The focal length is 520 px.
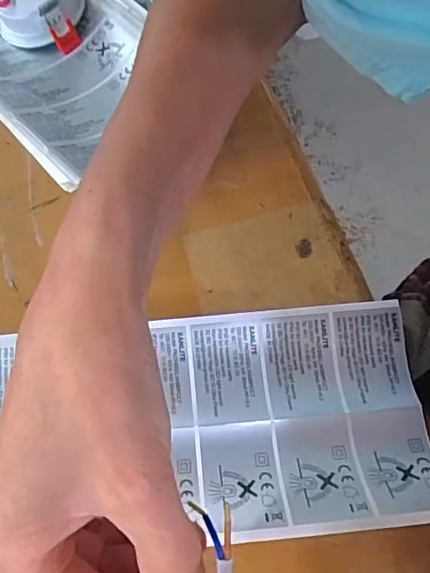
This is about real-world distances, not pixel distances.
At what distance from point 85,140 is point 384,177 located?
1.192 meters

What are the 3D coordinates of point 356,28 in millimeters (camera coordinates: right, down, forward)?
(70, -127, 265)

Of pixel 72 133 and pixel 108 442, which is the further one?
pixel 72 133

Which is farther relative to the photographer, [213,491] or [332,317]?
[332,317]

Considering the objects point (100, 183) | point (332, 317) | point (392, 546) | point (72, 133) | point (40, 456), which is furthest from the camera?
point (72, 133)

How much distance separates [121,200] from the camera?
0.167 metres

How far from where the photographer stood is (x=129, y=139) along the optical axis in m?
0.181

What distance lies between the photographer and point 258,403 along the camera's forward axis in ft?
0.979

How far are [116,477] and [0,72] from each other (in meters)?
0.348

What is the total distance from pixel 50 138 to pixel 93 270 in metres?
0.228

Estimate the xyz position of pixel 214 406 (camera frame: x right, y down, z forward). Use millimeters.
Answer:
(0, 69, 297)

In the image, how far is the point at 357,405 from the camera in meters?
0.299

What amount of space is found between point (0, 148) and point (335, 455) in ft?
1.054

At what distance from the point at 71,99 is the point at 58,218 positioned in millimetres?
95

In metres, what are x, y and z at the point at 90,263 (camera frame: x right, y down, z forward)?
(-0.037, -0.007, 0.155)

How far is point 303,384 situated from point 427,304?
0.692 feet

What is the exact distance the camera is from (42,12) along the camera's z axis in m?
0.390

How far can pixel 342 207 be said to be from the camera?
1.408 m

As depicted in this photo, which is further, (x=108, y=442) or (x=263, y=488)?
(x=263, y=488)

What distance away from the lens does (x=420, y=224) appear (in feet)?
4.529

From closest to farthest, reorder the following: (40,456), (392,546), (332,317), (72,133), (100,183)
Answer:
1. (40,456)
2. (100,183)
3. (392,546)
4. (332,317)
5. (72,133)

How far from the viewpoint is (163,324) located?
0.307 metres

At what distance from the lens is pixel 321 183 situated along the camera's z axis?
144.8 centimetres
